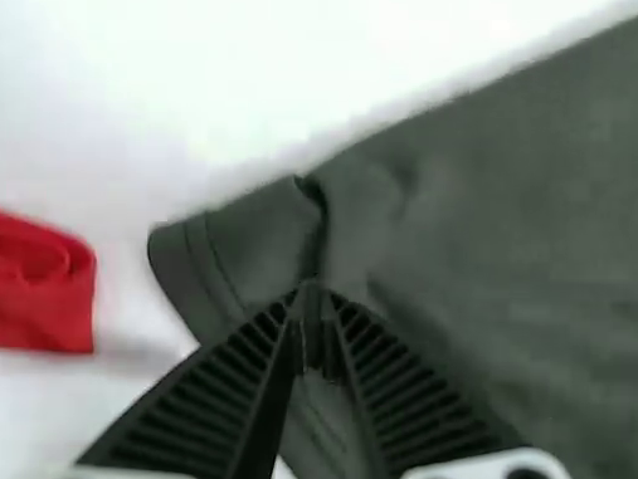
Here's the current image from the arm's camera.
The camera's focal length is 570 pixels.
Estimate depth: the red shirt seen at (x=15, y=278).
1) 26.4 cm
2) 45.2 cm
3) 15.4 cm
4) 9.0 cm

3

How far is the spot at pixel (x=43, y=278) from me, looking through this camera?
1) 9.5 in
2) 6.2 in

2

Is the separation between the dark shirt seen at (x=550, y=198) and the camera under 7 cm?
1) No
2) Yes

1

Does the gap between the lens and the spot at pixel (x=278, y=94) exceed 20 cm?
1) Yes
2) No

2

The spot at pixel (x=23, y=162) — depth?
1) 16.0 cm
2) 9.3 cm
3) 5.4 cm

1

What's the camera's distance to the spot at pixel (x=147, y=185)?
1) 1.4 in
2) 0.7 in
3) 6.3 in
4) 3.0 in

3

